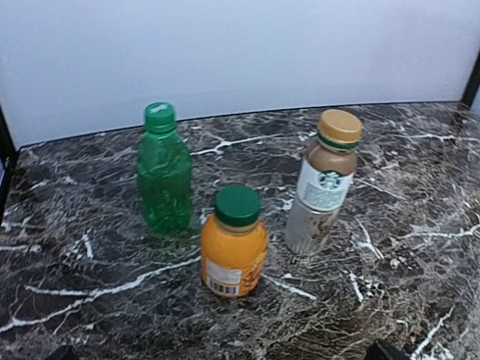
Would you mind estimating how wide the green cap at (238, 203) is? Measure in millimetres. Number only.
37

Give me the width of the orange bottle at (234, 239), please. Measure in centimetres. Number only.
6.1

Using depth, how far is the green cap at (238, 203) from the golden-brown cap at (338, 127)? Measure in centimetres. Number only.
11.0

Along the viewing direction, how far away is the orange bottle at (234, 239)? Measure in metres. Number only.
0.286

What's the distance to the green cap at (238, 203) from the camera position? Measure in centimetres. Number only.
28.1

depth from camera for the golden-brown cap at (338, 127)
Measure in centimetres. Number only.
27.6

